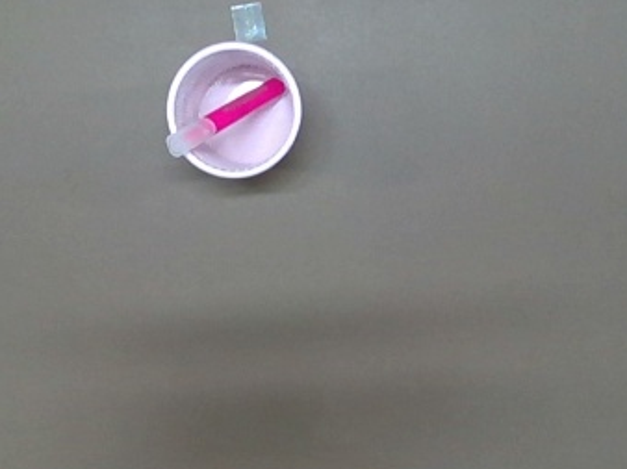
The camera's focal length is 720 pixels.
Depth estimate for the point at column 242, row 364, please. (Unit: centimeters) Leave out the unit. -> 59.8
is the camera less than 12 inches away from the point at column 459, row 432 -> no
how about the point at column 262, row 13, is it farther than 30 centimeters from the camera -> yes
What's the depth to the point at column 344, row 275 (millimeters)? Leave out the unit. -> 588
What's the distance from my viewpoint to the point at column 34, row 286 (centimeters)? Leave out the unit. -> 58.6
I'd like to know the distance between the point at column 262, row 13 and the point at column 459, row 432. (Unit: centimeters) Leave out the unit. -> 37.7
